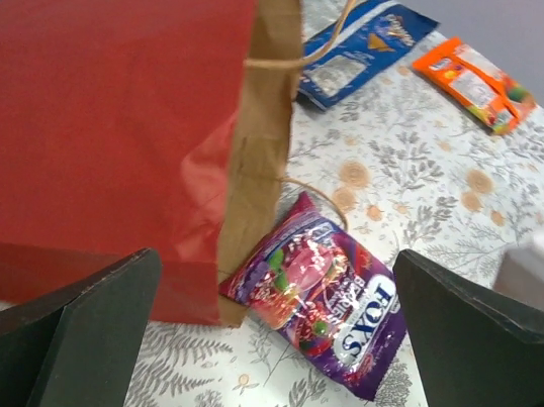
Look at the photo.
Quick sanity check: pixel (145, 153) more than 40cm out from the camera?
No
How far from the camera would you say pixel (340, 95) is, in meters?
Maybe 0.526m.
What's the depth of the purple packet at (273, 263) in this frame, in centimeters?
It's roughly 36.6cm from the lens.
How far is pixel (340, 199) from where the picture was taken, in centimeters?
I'd estimate 45.5cm.
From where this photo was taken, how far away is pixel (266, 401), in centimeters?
Looks like 33.3cm.
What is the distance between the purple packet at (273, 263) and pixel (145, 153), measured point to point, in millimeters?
181mm or so.
